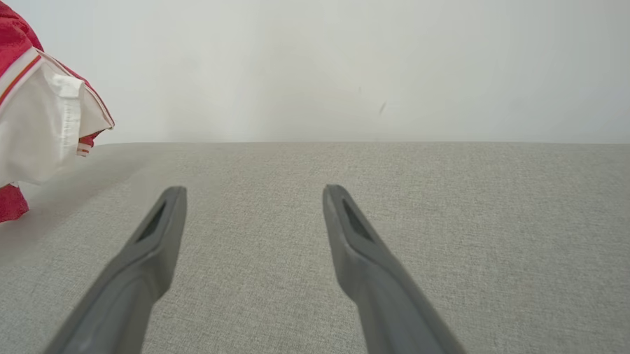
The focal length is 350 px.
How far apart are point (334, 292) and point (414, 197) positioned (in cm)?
11.7

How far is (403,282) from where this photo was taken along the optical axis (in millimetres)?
78

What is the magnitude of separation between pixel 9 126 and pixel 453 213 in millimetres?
386

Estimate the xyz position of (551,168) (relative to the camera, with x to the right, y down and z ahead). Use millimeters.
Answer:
(205, -8, 328)

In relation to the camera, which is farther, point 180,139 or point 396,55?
point 180,139

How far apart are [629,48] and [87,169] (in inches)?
27.46

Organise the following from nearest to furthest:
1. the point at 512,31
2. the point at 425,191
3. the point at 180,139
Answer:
the point at 425,191 < the point at 512,31 < the point at 180,139

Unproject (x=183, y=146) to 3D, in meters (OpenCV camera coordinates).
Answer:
(-0.190, -0.044, 0.475)

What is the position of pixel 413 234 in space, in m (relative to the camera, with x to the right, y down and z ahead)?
(0.070, 0.041, 0.262)

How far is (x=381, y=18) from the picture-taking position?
18.28 inches

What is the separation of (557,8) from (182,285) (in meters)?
0.497

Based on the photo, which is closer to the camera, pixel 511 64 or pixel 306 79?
pixel 511 64

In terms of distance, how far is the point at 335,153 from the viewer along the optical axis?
15.64 inches

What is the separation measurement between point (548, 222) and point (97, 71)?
0.730 metres

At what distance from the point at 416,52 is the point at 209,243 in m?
0.375

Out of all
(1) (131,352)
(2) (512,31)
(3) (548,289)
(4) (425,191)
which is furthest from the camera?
(2) (512,31)

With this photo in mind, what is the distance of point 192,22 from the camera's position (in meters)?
0.522

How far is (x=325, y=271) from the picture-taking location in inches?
9.45

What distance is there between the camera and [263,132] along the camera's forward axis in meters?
0.597

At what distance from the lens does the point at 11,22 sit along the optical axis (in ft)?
0.867

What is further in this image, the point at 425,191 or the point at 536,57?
the point at 536,57

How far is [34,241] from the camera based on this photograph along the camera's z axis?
1.013 feet

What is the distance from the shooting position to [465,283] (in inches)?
8.79
